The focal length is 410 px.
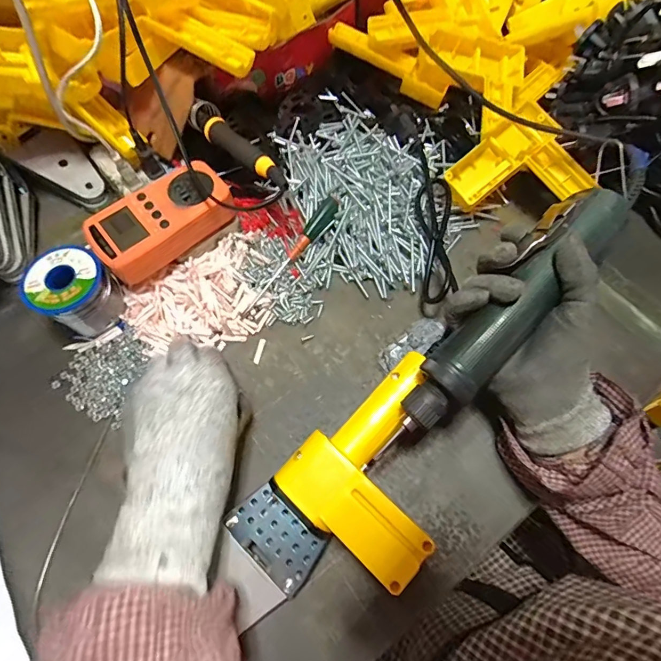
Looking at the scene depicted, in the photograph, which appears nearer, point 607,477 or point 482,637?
point 607,477

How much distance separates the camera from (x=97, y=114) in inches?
16.55

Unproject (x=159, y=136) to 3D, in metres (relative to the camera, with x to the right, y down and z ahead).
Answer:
(-0.177, -0.200, 0.431)

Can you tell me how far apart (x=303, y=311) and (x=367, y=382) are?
0.304 ft

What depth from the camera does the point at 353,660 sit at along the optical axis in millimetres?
290

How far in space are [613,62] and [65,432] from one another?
61.0cm

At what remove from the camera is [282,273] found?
1.354 feet

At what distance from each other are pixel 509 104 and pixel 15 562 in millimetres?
622

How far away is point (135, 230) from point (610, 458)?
408 mm

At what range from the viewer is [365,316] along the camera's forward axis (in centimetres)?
40.3

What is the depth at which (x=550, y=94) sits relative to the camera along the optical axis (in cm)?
46.9

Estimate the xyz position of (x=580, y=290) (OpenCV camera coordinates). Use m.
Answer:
(0.164, -0.027, 0.270)

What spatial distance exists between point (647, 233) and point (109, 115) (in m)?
0.572

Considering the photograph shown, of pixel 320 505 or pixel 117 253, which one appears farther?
pixel 117 253

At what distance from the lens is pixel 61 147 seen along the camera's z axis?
1.475 feet

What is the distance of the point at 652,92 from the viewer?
0.347m

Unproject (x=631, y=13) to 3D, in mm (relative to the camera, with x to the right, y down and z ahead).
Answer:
(269, -283, 368)

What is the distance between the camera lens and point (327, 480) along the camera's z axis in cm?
29.1

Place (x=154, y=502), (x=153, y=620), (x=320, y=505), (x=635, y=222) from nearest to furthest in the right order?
1. (x=153, y=620)
2. (x=154, y=502)
3. (x=320, y=505)
4. (x=635, y=222)

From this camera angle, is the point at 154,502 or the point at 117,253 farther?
the point at 117,253

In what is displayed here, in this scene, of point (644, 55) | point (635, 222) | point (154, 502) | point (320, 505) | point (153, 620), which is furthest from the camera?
point (635, 222)

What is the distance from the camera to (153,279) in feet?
1.329

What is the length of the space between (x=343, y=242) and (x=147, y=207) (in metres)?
0.185
